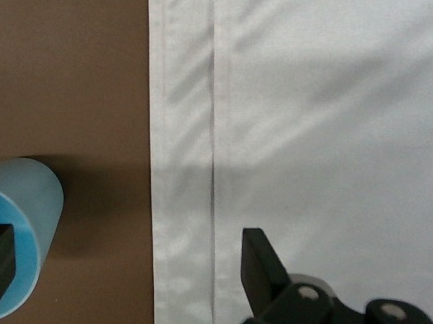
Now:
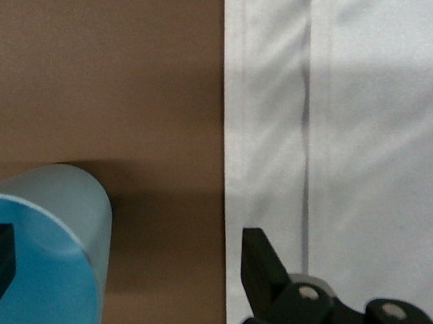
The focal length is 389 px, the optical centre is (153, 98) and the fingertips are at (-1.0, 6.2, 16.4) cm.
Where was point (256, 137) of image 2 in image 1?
[174, 138]
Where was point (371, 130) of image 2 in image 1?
[262, 133]
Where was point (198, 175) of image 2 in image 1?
[130, 165]
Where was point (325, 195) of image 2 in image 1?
[227, 182]
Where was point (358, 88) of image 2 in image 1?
[252, 101]
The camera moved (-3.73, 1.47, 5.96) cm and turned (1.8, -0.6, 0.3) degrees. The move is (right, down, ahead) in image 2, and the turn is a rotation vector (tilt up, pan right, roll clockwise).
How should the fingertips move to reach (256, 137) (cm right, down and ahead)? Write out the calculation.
In image 1: (174, 138)
Lens distortion: small
Corrected for the turn = (174, 138) rotated by (-1.8, 0.6, -0.3) degrees = (178, 150)
Disparity in x = 178 - 256 = -78 px
Pixels from centre = 178 - 153 = 25 px
Depth = (focal length * move right - pixels from centre * move ahead) / disparity = (389 * (-3.73) - 25 * 5.96) / (-78) = (-1450.97 - 149) / (-78) = -1599.97 / (-78) = 20.5 cm
Right of the camera = (x - centre x) * depth / focal length = (256 - 153) * 20.5 / 389 = 5.4 cm
Down from the camera = (y - centre y) * depth / focal length = (137 - 98) * 20.5 / 389 = 2.1 cm
Offset = (right, down, depth) - fingertips = (5.4, 2.1, 20.5) - (-1.0, 6.2, 16.4) = (6.4, -4.1, 4.1) cm
Between the fingers? no
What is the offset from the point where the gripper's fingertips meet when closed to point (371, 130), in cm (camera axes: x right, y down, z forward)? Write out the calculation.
In image 1: (262, 133)
Lens distortion: small
Corrected for the turn = (262, 133) rotated by (-1.8, 0.6, -0.3) degrees = (267, 145)
Disparity in x = 267 - 371 = -104 px
Pixels from centre = 267 - 153 = 114 px
Depth = (focal length * move right - pixels from centre * move ahead) / disparity = (389 * (-3.73) - 114 * 5.96) / (-104) = (-1450.97 - 679.44) / (-104) = -2130.41 / (-104) = 20.5 cm
Right of the camera = (x - centre x) * depth / focal length = (371 - 153) * 20.5 / 389 = 11.5 cm
Down from the camera = (y - centre y) * depth / focal length = (130 - 98) * 20.5 / 389 = 1.7 cm
Offset = (right, down, depth) - fingertips = (11.5, 1.7, 20.5) - (-1.0, 6.2, 16.4) = (12.5, -4.5, 4.1) cm
Between the fingers? no
